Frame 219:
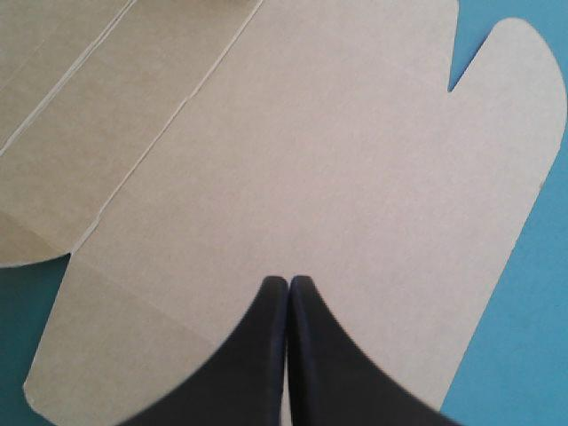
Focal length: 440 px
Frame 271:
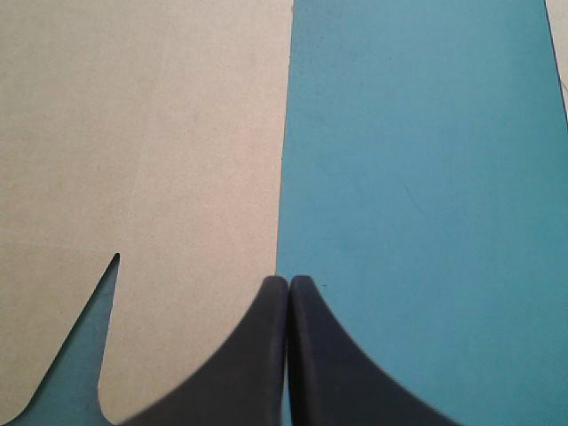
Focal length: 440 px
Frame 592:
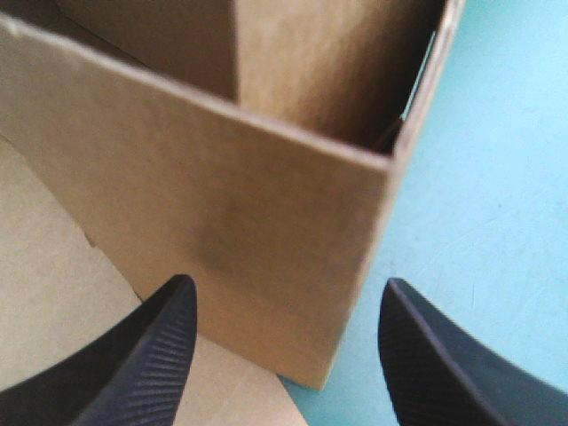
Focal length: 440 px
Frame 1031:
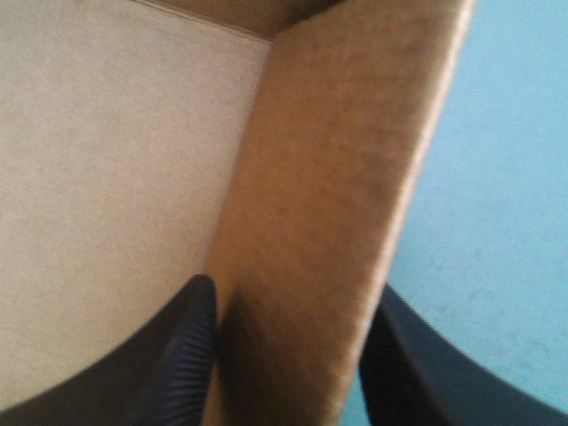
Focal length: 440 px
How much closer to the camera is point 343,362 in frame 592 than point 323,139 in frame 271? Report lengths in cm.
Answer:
12.8 centimeters
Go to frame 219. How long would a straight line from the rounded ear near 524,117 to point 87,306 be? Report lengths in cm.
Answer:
roughly 37.8 centimeters
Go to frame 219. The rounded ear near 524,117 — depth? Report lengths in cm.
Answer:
roughly 37.1 centimeters
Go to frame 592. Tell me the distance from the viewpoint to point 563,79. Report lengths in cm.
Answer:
roughly 29.3 centimeters
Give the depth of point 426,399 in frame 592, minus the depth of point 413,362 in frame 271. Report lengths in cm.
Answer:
-20.6 centimeters
